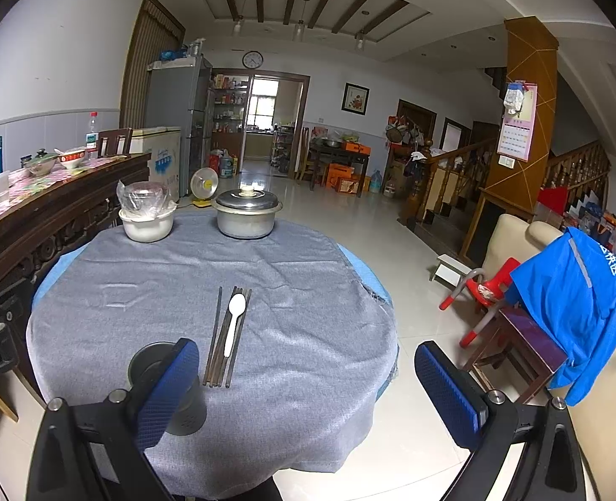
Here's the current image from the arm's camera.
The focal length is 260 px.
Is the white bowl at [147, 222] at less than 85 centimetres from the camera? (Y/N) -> Y
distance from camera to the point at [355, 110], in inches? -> 175.0 inches
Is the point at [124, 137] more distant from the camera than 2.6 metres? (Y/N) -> N
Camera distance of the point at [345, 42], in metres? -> 3.440 metres
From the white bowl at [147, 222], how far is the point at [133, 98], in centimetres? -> 261.5 centimetres
